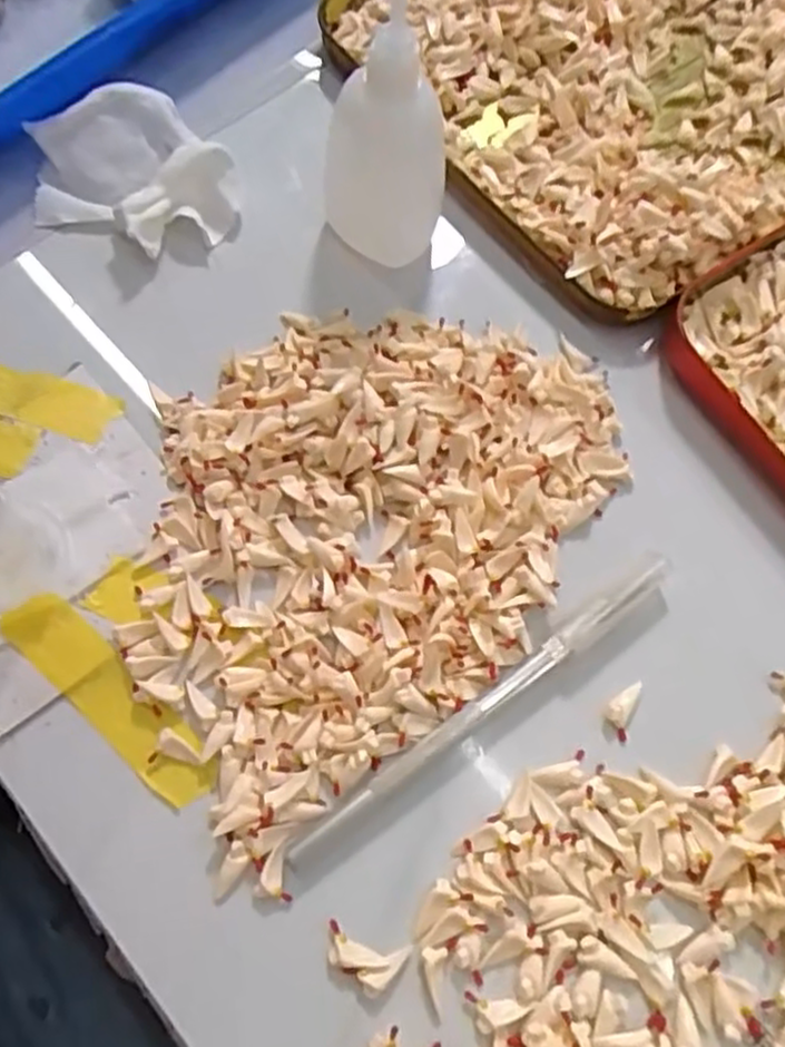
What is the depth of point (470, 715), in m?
0.233
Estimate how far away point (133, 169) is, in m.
0.294
